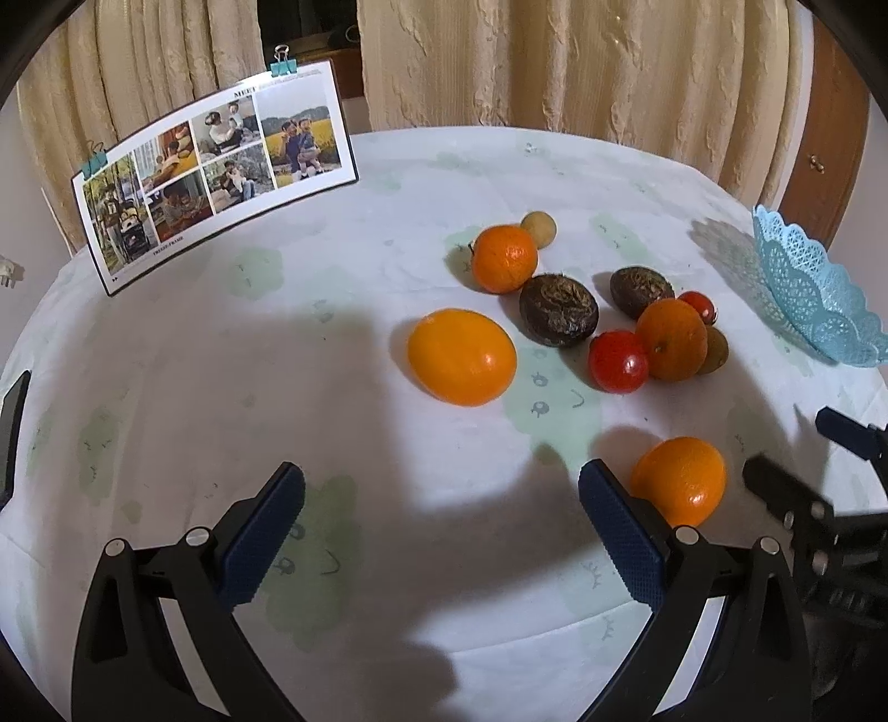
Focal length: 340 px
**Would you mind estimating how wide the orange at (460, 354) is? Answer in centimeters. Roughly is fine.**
5 cm.

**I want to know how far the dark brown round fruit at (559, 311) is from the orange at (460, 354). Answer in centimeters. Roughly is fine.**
6 cm.

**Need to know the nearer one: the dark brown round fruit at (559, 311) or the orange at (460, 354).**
The orange.

